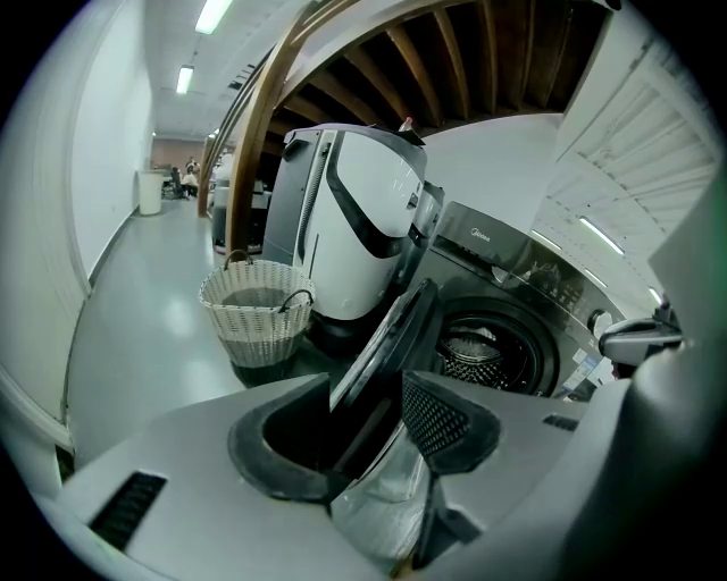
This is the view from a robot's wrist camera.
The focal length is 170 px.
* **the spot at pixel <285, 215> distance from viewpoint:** 0.707 m.
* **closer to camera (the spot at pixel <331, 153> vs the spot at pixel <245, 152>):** The spot at pixel <331, 153>.
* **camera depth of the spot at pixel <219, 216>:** 1.147 m.
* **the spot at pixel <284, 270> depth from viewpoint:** 0.756 m.
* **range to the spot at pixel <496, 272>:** 0.331 m.
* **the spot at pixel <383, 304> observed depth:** 1.008 m.
